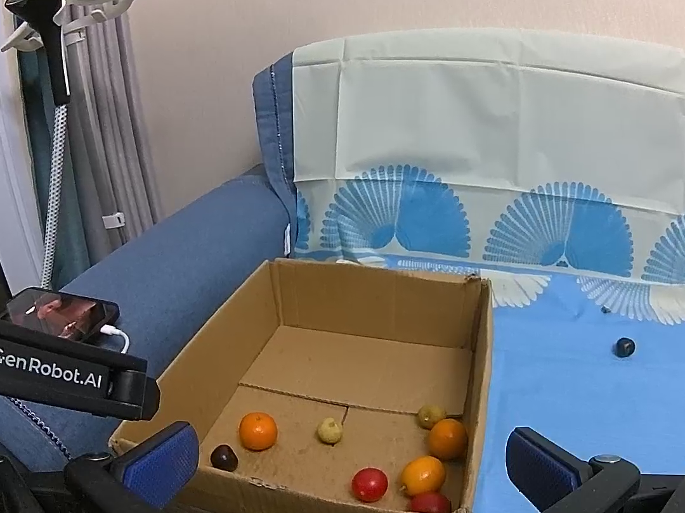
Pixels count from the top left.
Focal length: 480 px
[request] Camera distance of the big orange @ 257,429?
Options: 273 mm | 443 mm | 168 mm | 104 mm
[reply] 443 mm
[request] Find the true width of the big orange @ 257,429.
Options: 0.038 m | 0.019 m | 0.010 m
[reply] 0.038 m
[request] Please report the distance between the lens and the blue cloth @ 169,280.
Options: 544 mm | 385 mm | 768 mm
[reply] 544 mm
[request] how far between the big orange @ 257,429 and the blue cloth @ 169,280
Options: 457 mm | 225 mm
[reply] 225 mm
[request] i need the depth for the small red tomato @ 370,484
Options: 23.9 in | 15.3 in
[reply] 15.3 in
